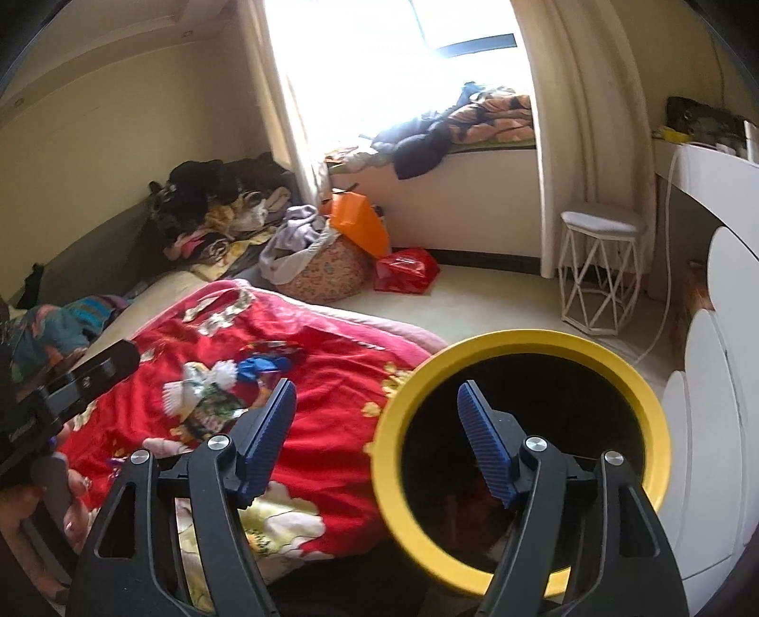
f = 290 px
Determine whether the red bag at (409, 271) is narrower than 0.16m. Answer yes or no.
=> No
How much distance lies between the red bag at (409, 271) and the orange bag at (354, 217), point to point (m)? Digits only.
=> 0.42
